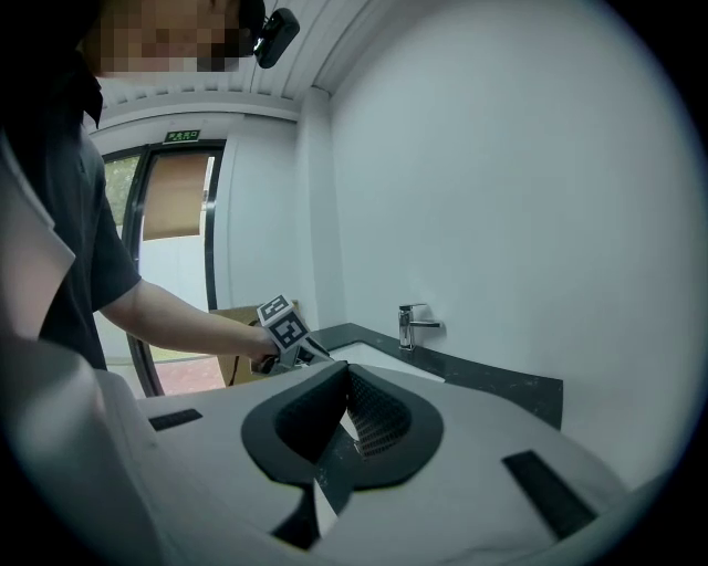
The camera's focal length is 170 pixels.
### What's the depth to point (478, 149)?
35.0 centimetres

### depth of point (314, 202)
97.4 centimetres

### How far does the camera sit from point (353, 221)?
91.1 centimetres

